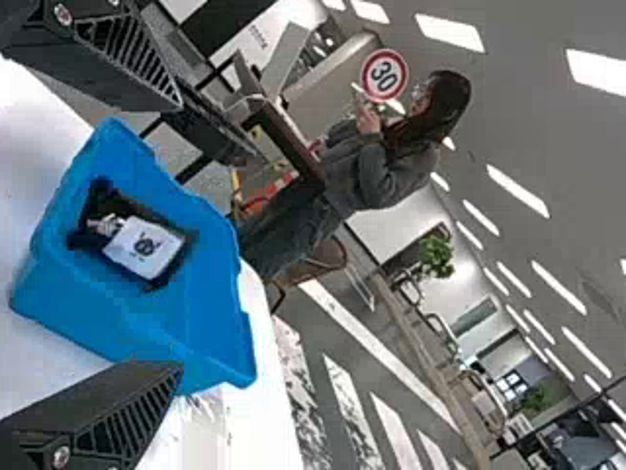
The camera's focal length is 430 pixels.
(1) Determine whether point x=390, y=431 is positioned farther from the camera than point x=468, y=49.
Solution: No.
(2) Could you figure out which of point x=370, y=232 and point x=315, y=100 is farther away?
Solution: Point x=370, y=232.
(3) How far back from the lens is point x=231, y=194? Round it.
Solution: 14 ft.
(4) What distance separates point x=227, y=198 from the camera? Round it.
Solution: 13 ft.
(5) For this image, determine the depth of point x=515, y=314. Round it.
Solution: 26 ft.
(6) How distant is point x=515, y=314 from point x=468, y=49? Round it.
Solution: 18 ft.
